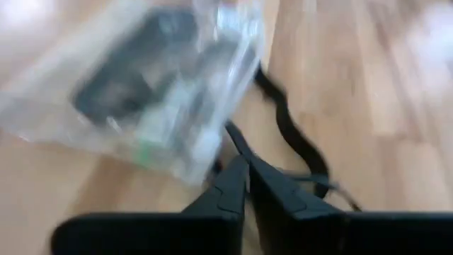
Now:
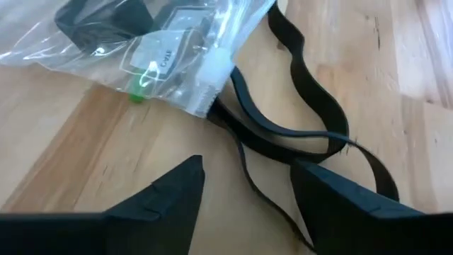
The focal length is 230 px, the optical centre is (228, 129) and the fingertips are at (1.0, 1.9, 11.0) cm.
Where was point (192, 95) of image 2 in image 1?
[190, 168]
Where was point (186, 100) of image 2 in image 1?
[185, 172]
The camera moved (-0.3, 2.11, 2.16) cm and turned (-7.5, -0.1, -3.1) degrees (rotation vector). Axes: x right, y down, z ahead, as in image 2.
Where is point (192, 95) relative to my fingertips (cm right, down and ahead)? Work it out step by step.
Same point in image 1: (190, 168)
Lens distortion: small
With the camera's turn undone = (190, 168) rotated by (7.5, 0.1, 3.1) degrees = (190, 135)
Parallax in y = 135 - 95 = 40 px
Pixels from centre = 135 - 129 = 6 px
Depth = (focal length * move down - pixels from centre * move ahead) / parallax = (230 * 2.11 - 6 * 2.16) / 40 = (485.3 - 12.96) / 40 = 472.34 / 40 = 11.8 cm
Right of the camera = (x - centre x) * depth / focal length = (192 - 228) * 11.8 / 230 = -1.8 cm
Down from the camera = (y - centre y) * depth / focal length = (95 - 129) * 11.8 / 230 = -1.7 cm
From the fingertips = (right, down, depth) - fingertips = (-1.8, -1.7, 11.8) - (1.0, 1.9, 11.0) = (-2.8, -3.6, 0.8) cm
Would the fingertips close on that exact spot? no
